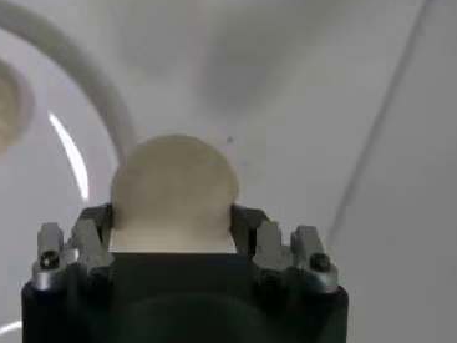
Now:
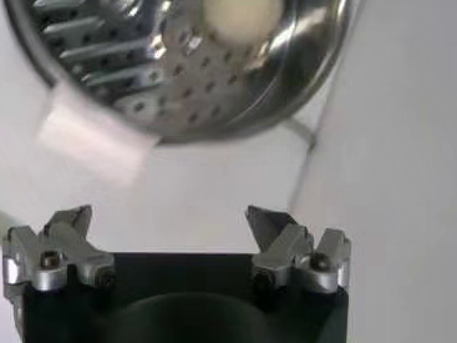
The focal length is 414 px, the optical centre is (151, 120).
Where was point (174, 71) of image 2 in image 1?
out of view
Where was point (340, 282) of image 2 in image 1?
on the gripper
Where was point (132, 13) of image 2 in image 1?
out of view
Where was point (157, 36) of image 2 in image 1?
out of view
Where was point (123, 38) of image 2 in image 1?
out of view
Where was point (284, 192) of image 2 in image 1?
[405, 13]
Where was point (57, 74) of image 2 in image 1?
out of view
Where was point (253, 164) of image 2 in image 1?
out of view
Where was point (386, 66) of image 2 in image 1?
out of view
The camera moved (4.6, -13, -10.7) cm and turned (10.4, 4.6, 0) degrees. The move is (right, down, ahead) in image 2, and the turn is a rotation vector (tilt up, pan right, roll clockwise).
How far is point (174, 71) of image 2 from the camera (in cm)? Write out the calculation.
Match in image 1: out of view, so can't triangulate
Depth by eye ≈ 38.0 cm
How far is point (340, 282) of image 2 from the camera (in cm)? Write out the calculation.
Match in image 1: it moves with the camera, so can't triangulate
Depth by eye ≈ 15.2 cm
